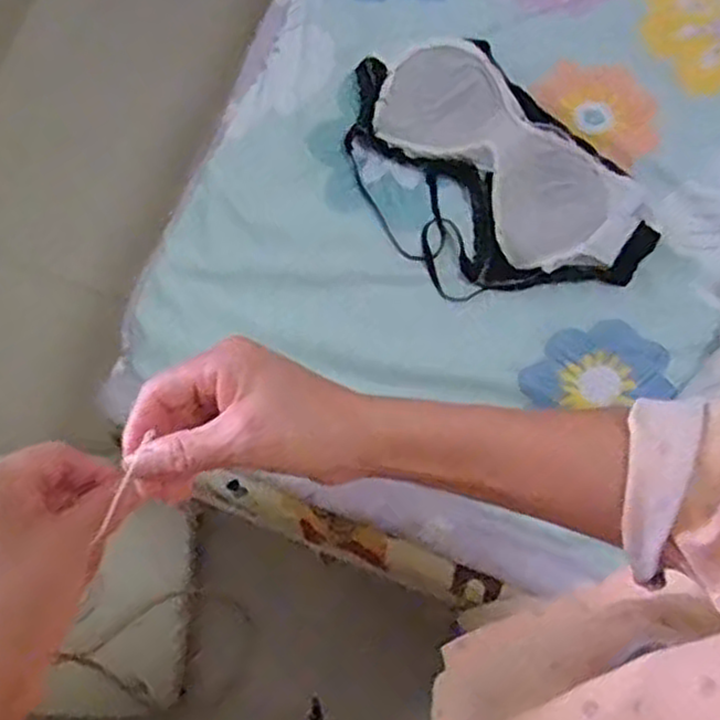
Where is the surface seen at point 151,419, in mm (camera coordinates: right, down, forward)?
(-94, 26, 369)

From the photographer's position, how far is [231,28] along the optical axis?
5.016 feet

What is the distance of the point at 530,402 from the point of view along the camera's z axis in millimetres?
770

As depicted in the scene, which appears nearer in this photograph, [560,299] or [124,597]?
[560,299]

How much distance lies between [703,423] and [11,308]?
1194mm

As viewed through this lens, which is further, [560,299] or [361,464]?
[560,299]

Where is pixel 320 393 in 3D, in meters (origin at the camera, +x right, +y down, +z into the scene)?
(-0.018, 0.015, 0.377)

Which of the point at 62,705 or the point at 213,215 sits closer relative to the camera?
the point at 213,215

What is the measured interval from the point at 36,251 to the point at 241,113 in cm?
62.9

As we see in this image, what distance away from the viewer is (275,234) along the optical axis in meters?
0.829

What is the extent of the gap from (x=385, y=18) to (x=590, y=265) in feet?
1.136

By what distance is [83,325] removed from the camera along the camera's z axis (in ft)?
4.355

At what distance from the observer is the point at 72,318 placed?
1326mm

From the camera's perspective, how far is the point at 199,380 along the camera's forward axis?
14.44 inches

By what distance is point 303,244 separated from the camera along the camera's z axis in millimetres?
826

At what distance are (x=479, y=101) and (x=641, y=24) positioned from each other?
0.738 feet

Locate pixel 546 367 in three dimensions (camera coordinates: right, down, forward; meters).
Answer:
(0.181, 0.006, 0.780)

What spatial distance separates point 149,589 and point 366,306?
61.9cm

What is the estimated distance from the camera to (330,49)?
848 millimetres

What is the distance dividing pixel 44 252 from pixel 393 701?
2.928 feet

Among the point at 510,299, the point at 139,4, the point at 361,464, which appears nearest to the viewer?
the point at 361,464

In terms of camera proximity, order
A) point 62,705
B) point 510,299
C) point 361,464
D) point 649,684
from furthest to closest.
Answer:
point 62,705, point 510,299, point 361,464, point 649,684

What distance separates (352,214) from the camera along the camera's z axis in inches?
32.46
